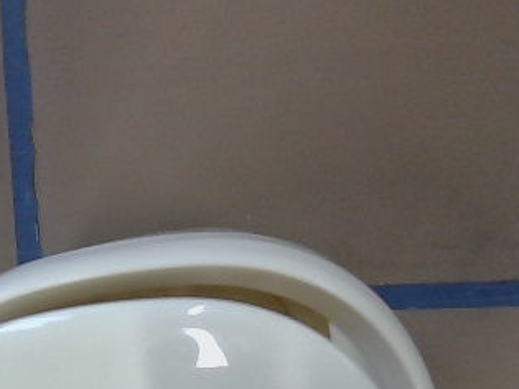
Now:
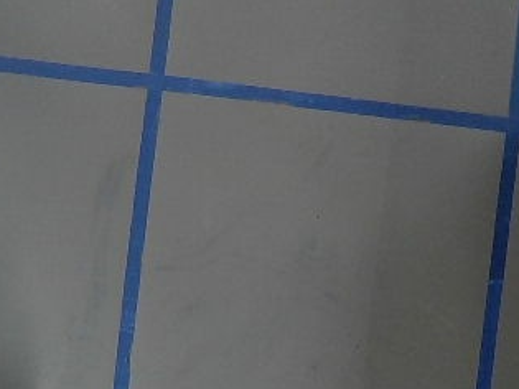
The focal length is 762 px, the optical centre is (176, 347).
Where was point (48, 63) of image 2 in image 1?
out of view
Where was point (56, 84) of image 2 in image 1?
out of view
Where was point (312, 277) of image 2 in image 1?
out of view
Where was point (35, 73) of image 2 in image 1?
out of view
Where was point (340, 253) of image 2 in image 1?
out of view
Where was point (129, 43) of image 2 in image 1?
out of view
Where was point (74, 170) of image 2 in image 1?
out of view
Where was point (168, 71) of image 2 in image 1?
out of view
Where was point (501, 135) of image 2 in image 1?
out of view
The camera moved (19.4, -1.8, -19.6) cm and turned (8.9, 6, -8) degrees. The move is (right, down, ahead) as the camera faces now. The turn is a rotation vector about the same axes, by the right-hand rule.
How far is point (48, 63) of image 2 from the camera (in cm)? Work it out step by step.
Same point in image 1: out of view, so can't triangulate
Depth ≈ 48.4 cm
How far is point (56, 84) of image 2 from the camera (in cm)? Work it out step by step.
Same point in image 1: out of view, so can't triangulate
Depth ≈ 48.5 cm
